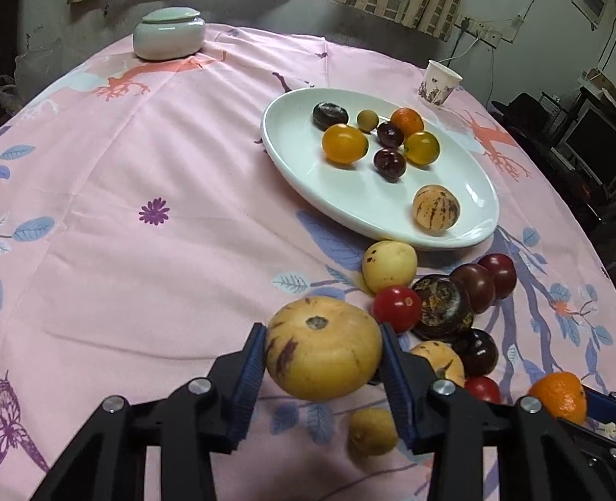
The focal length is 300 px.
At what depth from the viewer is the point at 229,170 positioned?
24.9 cm

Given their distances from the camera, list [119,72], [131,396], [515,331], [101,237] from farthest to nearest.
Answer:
[119,72]
[515,331]
[101,237]
[131,396]

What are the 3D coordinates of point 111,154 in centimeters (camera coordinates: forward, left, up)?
(23.0, 18.6, 9.0)

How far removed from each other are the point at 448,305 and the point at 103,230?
24.3 centimetres

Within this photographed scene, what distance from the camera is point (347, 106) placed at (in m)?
0.344

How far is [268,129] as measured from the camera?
24.9cm

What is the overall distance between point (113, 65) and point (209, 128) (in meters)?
0.311

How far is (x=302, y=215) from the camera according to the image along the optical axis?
0.233m

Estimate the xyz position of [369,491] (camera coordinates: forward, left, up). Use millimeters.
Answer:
(116, -30, -124)

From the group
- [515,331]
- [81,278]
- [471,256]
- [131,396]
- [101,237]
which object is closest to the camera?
[131,396]

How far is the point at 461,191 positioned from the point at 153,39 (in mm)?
527

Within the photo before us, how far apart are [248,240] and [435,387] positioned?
0.521 feet

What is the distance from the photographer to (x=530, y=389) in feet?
0.439

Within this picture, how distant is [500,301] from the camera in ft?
0.744

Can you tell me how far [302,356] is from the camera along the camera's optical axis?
0.322 feet

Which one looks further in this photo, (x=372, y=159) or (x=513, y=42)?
(x=513, y=42)

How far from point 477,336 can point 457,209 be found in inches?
4.31

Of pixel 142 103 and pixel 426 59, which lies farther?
pixel 426 59

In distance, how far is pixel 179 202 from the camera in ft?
0.705

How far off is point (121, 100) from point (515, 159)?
0.627 meters

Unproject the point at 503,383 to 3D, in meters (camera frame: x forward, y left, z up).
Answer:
(0.174, -0.145, -0.100)

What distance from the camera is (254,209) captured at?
0.227 m
